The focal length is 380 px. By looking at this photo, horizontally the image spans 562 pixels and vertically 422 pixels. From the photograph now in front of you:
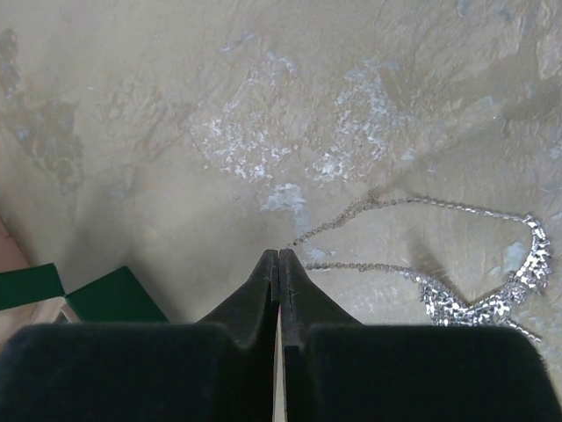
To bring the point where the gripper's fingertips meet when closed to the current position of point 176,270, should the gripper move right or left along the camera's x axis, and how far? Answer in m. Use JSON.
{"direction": "left", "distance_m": 0.082}

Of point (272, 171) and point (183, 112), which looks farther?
point (183, 112)

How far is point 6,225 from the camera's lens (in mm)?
432

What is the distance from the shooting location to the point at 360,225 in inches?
8.42

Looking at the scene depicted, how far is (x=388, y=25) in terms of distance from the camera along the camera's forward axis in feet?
0.580

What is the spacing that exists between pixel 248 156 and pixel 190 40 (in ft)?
0.255

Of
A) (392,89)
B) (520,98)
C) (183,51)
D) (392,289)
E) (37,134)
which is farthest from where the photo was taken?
(37,134)

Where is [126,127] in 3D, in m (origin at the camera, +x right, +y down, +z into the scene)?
(-0.116, -0.062, 0.285)

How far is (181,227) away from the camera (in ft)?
0.944

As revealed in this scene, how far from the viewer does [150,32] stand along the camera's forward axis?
0.247m

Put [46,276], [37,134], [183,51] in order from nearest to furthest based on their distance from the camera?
[183,51]
[46,276]
[37,134]

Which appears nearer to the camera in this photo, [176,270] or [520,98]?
[520,98]

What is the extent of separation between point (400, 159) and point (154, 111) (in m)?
0.172

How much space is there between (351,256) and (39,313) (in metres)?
0.263

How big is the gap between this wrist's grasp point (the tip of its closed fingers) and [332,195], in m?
0.079

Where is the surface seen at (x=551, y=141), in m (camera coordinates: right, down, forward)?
(0.114, -0.029, 0.159)

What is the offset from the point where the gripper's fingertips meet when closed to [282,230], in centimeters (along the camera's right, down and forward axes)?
(0.2, -0.5, 9.2)

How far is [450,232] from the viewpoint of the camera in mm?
191

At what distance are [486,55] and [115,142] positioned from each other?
10.03 inches

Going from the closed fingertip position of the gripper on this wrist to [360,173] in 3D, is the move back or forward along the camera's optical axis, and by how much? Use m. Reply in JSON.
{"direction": "forward", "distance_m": 0.056}

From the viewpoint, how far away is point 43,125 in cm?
33.7

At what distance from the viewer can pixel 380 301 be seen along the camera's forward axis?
222 millimetres

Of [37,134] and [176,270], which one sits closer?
[176,270]

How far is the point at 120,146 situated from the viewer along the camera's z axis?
11.56 inches

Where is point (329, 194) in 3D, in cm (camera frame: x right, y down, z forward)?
(2.8, -0.9, 21.8)

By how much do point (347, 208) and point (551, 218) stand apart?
0.314ft

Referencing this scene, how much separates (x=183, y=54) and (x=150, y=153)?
0.253 feet
